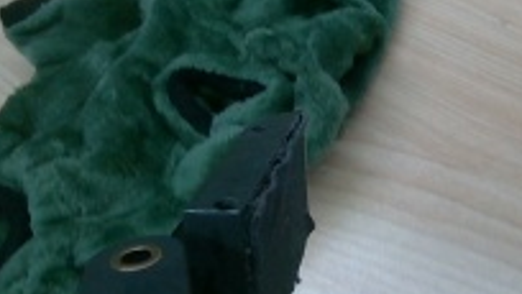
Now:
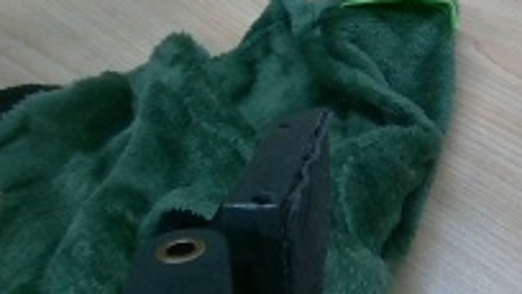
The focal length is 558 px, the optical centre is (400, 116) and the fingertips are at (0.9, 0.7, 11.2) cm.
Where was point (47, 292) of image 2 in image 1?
[81, 128]
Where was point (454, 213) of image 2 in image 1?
[395, 84]
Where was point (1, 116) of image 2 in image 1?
[41, 6]
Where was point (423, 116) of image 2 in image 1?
[374, 9]
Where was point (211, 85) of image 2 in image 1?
out of view
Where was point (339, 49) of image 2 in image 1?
out of view
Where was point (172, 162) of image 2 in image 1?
[177, 44]
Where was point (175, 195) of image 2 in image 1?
[182, 58]
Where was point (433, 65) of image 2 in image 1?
out of view
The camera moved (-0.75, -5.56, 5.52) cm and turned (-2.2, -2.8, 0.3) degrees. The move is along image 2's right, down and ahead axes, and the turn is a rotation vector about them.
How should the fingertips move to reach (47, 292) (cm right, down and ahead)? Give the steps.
Same point in image 1: (81, 128)
Lens distortion: small
With the camera's turn undone = (81, 128) rotated by (2.2, 2.8, -0.3) degrees = (116, 108)
Parallax in y = 108 − 292 = -184 px
Pixels from centre = 108 − 116 = -8 px
Depth = (focal length × move down − pixels from centre × move ahead) / parallax = (558 × (-5.56) − (-8) × 5.52) / (-184) = (-3102.48 − (-44.16)) / (-184) = -3058.32 / (-184) = 16.6 cm
Right of the camera = (x − centre x) × depth / focal length = (47 − 400) × 16.6 / 558 = -10.5 cm
Down from the camera = (y − centre y) × depth / focal length = (292 − 116) × 16.6 / 558 = 5.2 cm
From the fingertips = (right, down, depth) − fingertips = (-10.5, 5.2, 16.6) − (0.9, 0.7, 11.2) = (-11.4, 4.5, 5.4) cm
Is that point where the fingertips would close? no
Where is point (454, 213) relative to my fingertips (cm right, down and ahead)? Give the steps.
Same point in image 1: (395, 84)
Lens distortion: small
With the camera's turn undone = (395, 84) rotated by (2.2, 2.8, -0.3) degrees = (422, 62)
Parallax in y = 62 − 213 = -151 px
Pixels from centre = 62 − 116 = -54 px
Depth = (focal length × move down − pixels from centre × move ahead) / parallax = (558 × (-5.56) − (-54) × 5.52) / (-151) = (-3102.48 − (-298.08)) / (-151) = -2804.4 / (-151) = 18.6 cm
Right of the camera = (x − centre x) × depth / focal length = (454 − 400) × 18.6 / 558 = 1.8 cm
Down from the camera = (y − centre y) × depth / focal length = (213 − 116) × 18.6 / 558 = 3.2 cm
From the fingertips = (right, down, depth) − fingertips = (1.8, 3.2, 18.6) − (0.9, 0.7, 11.2) = (0.9, 2.5, 7.4) cm
Is that point where the fingertips would close? no
